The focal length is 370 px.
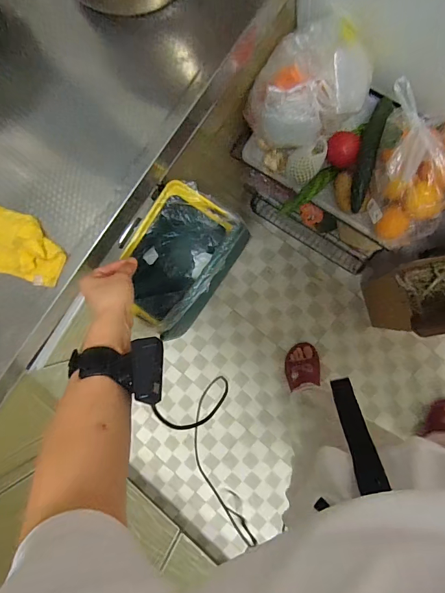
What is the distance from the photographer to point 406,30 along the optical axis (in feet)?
2.223

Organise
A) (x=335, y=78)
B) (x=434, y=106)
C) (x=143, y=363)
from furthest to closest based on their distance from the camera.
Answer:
1. (x=434, y=106)
2. (x=335, y=78)
3. (x=143, y=363)

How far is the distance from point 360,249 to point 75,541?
909 millimetres

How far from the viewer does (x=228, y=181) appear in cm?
113.3

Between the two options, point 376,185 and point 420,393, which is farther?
point 420,393

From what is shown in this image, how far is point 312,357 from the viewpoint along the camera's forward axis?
1.213m

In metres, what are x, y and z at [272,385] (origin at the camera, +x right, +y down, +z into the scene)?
(0.173, 0.306, 1.255)

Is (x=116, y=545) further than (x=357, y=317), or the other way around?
(x=357, y=317)

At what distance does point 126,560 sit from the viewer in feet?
0.853

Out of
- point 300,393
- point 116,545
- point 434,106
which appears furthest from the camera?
point 300,393

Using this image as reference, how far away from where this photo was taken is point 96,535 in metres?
0.269

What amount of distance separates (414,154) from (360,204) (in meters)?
0.120

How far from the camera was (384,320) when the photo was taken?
3.944 feet

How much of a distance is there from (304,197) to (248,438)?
2.880 ft

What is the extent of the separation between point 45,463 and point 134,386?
11.0 centimetres

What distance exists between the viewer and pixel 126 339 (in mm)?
440

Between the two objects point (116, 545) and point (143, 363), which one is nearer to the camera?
point (116, 545)

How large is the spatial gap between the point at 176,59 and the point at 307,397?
37.11 inches

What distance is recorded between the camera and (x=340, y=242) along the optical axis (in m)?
0.992

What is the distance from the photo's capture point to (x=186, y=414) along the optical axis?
641 millimetres

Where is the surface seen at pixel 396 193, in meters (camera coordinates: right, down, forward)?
(0.299, -0.177, 0.630)

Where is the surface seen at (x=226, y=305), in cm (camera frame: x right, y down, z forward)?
(1.3, 3.3, 129.1)

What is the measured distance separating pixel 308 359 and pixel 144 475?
0.720 metres
